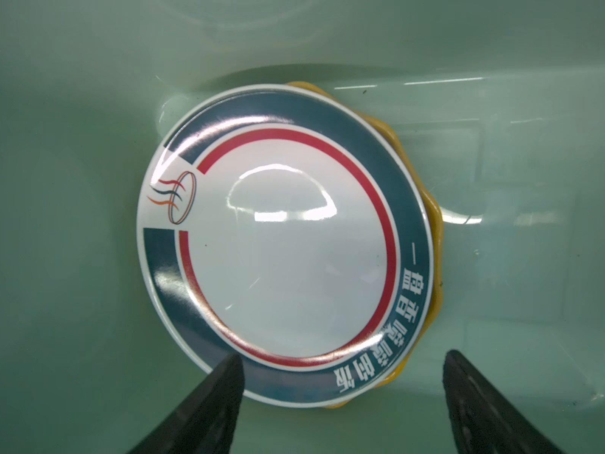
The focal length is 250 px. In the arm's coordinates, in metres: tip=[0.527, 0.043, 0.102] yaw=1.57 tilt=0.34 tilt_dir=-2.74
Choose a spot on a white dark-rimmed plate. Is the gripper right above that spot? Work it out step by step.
White dark-rimmed plate: at (284, 243)
Going straight down, the gripper lands at: (349, 301)
Gap right in the image ≈ -0.038 m
Gap up in the image ≈ 0.030 m
Image right, in the arm's axes = (cos(yaw), sin(yaw)) = (cos(1.57), sin(1.57)) = (0.001, 1.000)
Image up, in the arm's axes = (-sin(yaw), cos(yaw)) = (-1.000, 0.001)
Move = gap right × image right + gap up × image up = -0.038 × (0.001, 1.000) + 0.030 × (-1.000, 0.001) = (-0.030, -0.038) m
Goal = tip + move = (0.527, 0.043) + (-0.030, -0.038) = (0.497, 0.005) m
Length of the move = √((-0.030)² + (-0.038)²) = 0.048 m
Lined up (within 0.02 m)? 0.048 ≥ 0.02, so no
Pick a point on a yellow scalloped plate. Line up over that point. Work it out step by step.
Yellow scalloped plate: at (432, 220)
Going straight down, the gripper lands at: (349, 301)
Gap right in the image ≈ 0.042 m
Gap up in the image ≈ 0.046 m
Image right, in the arm's axes = (cos(yaw), sin(yaw)) = (cos(1.57), sin(1.57)) = (0.001, 1.000)
Image up, in the arm's axes = (-sin(yaw), cos(yaw)) = (-1.000, 0.001)
Move = gap right × image right + gap up × image up = 0.042 × (0.001, 1.000) + 0.046 × (-1.000, 0.001) = (-0.046, 0.042) m
Goal = tip + move = (0.527, 0.043) + (-0.046, 0.042) = (0.481, 0.085) m
Length of the move = √((-0.046)² + 0.042²) = 0.062 m
Already lined up (within 0.02 m)? 0.062 ≥ 0.02, so no
